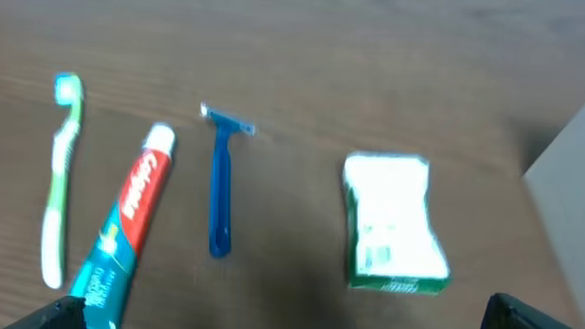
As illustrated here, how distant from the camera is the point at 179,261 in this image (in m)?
0.250

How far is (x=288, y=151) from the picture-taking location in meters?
0.318

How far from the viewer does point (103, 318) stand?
8.42 inches

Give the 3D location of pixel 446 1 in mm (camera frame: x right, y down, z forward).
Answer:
(184, -195, 503)

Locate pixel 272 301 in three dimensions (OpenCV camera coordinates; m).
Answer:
(-0.012, 0.080, 0.240)

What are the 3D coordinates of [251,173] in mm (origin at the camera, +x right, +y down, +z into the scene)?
(-30, 7, 301)

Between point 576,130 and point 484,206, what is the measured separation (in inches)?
3.00

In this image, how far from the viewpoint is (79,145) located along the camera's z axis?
0.981 feet

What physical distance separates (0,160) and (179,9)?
236 mm

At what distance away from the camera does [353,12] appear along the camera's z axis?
46.3cm

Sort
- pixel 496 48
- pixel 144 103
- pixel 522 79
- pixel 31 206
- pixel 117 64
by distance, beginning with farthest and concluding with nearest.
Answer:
pixel 496 48 → pixel 522 79 → pixel 117 64 → pixel 144 103 → pixel 31 206

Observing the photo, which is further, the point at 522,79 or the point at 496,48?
the point at 496,48

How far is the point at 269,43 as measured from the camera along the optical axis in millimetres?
409

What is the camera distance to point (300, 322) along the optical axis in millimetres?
234

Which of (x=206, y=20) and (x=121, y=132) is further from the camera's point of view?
(x=206, y=20)

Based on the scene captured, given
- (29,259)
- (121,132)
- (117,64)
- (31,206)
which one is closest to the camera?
(29,259)

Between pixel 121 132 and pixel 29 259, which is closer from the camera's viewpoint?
pixel 29 259

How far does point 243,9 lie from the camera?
0.444 metres

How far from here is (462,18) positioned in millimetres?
482

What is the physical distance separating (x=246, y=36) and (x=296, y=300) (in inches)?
10.77

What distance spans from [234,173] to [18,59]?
0.230 metres

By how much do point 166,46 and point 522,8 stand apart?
1.398ft

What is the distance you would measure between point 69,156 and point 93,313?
0.124 meters
